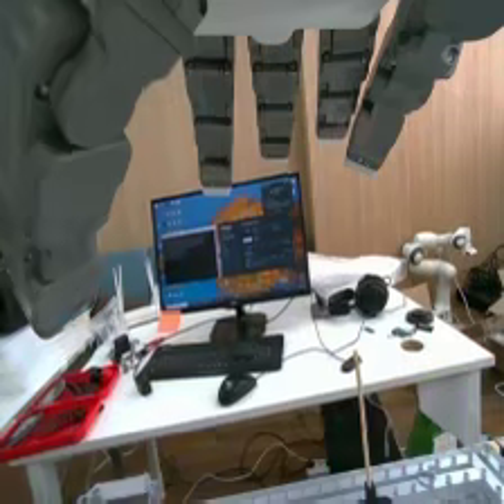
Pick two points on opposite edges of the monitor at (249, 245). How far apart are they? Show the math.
True span ≈ 54.0 cm
Edge pixels: (156, 256), (305, 240)
Apparent span = √((305 - 156)² + (256 - 240)²) = 150 px
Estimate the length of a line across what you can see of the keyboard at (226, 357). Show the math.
True span ≈ 43.7 cm
Edge pixels: (144, 366), (282, 352)
Apparent span = √((282 - 144)² + (366 - 352)²) = 139 px
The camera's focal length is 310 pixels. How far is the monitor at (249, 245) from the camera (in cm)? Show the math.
Depth = focal length × true span / apparent span = 310 × 54.0 / 150 = 111.6 cm
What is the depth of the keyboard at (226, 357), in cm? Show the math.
Depth = focal length × true span / apparent span = 310 × 43.7 / 139 = 97.5 cm
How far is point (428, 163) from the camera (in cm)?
258.3
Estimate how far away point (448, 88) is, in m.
2.528
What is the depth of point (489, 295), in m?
2.625
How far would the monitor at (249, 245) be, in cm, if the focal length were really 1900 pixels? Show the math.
Depth = focal length × true span / apparent span = 1900 × 54.0 / 150 = 684.0 cm
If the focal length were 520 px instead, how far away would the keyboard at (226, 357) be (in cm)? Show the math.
Depth = focal length × true span / apparent span = 520 × 43.7 / 139 = 163.5 cm
